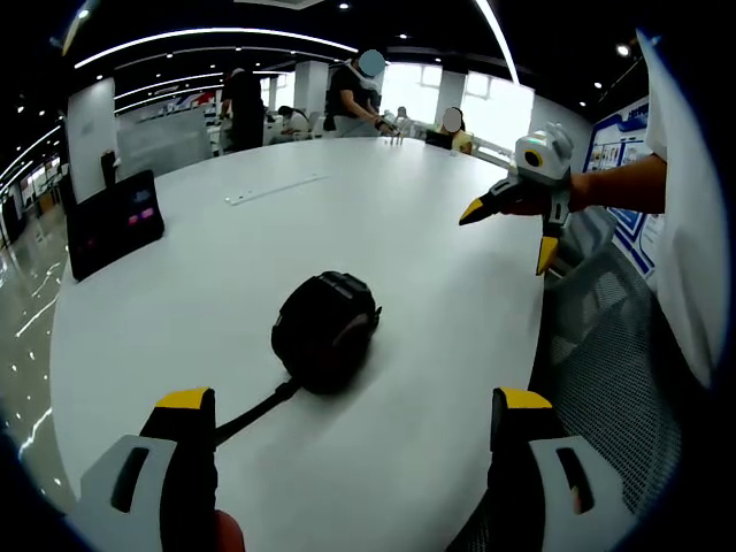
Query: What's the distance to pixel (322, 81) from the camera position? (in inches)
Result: ~174.3 in.
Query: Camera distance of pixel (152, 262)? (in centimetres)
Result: ~28.5 cm.
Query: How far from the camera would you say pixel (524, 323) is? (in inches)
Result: ~11.0 in.
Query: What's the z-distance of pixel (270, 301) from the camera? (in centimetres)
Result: ~26.5 cm.
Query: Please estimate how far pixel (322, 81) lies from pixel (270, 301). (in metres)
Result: ~6.471 m.
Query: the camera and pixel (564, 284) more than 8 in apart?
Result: Yep.
